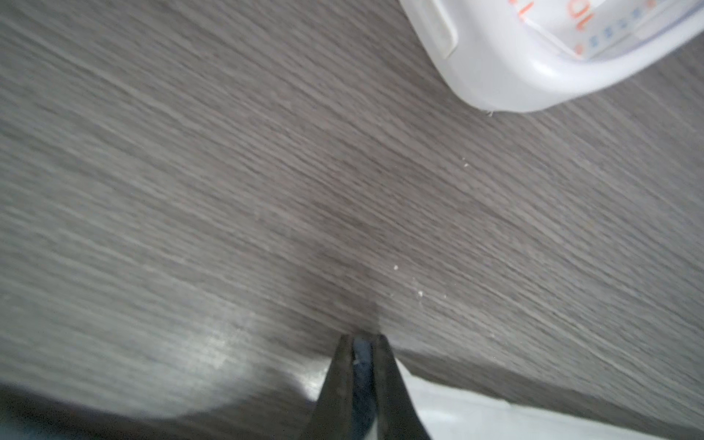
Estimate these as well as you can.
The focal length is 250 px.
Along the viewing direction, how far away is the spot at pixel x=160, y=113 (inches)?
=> 3.1
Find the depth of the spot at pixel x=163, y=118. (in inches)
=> 3.1
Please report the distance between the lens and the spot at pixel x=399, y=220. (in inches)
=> 3.7
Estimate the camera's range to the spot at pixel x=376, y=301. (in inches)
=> 3.8
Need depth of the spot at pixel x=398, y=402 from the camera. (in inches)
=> 2.5
